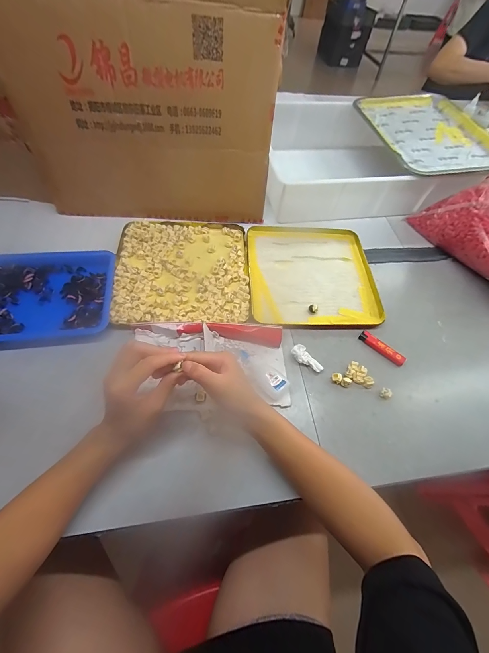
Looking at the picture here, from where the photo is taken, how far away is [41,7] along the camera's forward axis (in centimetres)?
35.0

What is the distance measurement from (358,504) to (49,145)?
0.70 metres

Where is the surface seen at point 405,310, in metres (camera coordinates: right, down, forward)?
(0.302, -0.030, 0.516)

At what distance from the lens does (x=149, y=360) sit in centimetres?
30.2

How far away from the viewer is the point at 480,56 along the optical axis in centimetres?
103.3

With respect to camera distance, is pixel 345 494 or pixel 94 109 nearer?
pixel 345 494

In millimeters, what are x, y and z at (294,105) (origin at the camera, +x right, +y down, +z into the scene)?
(122, -542, 677)

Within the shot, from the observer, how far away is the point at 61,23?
0.36 m

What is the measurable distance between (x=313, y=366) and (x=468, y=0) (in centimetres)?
209.3

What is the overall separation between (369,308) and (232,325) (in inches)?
10.10

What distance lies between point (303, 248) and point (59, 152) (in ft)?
1.54

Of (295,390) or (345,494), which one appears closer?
(345,494)

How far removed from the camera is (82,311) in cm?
44.1

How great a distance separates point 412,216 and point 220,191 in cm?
44.2

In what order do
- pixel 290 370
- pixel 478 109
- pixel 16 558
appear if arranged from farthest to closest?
pixel 478 109 → pixel 290 370 → pixel 16 558

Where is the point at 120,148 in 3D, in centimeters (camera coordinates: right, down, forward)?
(-22.1, -31.7, 49.1)

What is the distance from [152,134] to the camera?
1.568 feet

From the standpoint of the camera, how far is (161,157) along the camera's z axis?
50.8 centimetres

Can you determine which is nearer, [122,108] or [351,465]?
[351,465]

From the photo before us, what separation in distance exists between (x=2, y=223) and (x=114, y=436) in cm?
53.5

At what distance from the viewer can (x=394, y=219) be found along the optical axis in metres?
0.65

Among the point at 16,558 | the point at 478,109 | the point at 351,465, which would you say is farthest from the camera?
the point at 478,109

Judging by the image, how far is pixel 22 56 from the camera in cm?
38.1
